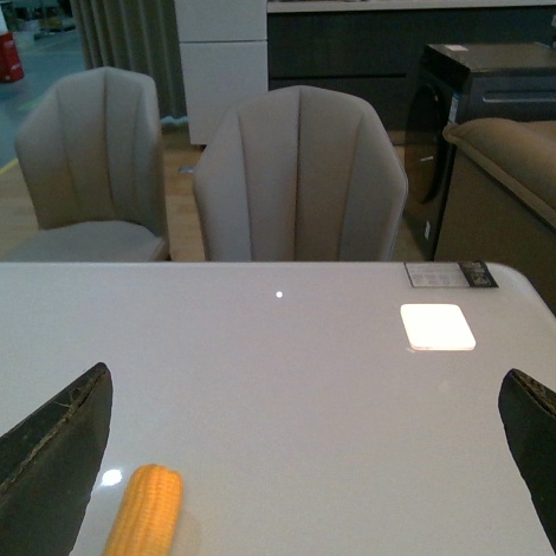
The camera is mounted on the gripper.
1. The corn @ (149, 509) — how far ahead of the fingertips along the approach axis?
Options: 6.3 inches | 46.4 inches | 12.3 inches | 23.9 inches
6.3 inches
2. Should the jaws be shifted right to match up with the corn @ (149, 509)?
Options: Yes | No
No
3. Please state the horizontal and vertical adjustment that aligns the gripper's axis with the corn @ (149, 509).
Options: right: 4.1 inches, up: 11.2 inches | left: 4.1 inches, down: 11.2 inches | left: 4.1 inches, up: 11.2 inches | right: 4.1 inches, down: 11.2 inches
left: 4.1 inches, down: 11.2 inches
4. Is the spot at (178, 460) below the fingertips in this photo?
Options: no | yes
yes
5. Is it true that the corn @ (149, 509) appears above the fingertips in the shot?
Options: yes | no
no
